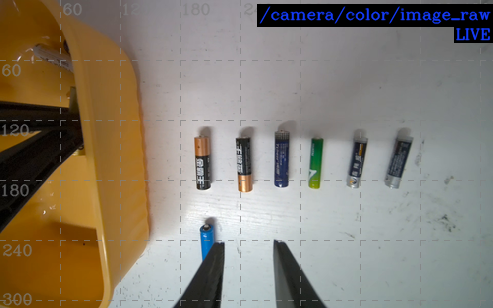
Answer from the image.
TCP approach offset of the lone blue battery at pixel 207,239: 6 cm
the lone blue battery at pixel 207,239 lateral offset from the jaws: 4 cm left
